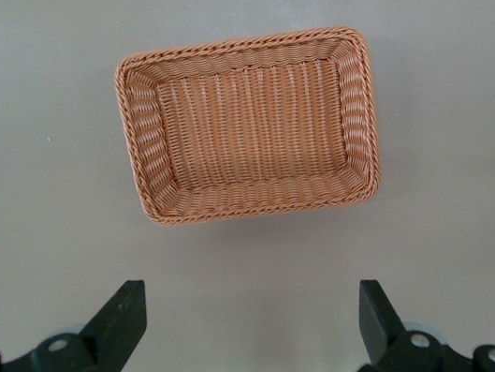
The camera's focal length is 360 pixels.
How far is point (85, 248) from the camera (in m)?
0.595
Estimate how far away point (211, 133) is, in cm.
55.5
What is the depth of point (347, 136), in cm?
54.6
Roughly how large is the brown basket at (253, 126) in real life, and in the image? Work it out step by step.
Real size ≈ 34.3 cm
Opposite edges: (127, 143), (374, 111)
Size in the image = √((374 - 127)² + (143 - 111)²) = 249 px
